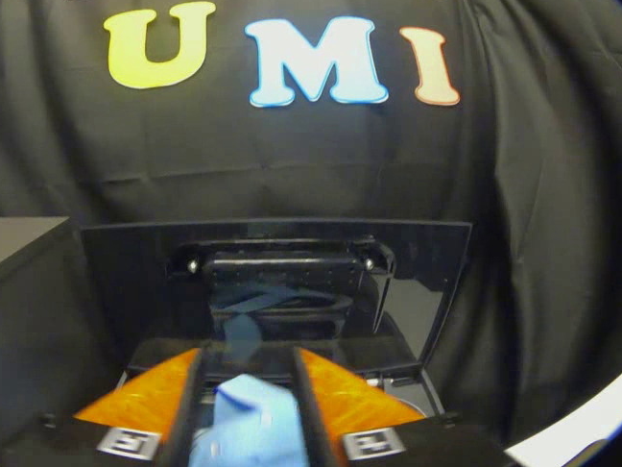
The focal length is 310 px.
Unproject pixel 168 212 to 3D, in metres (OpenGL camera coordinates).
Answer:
(-0.365, 0.062, -0.750)

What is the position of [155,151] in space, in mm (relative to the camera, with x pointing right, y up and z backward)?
(-386, 241, -697)

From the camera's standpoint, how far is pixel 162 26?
0.598m

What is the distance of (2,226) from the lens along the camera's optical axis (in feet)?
0.709

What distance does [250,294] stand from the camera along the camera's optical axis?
283mm

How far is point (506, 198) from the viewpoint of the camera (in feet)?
2.397

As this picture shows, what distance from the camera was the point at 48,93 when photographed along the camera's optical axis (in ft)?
1.808

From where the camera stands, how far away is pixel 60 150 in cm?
62.3

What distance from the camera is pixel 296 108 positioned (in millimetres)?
722

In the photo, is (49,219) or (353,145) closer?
(49,219)

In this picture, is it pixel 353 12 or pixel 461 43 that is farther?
pixel 461 43

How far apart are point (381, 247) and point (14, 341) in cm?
33.8

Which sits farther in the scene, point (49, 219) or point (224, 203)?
point (224, 203)

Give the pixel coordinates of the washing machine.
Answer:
(402, 396)

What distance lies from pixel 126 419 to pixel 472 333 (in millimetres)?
1047

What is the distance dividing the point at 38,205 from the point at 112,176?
26.3cm

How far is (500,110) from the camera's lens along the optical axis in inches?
28.57

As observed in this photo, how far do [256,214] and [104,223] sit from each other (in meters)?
0.433
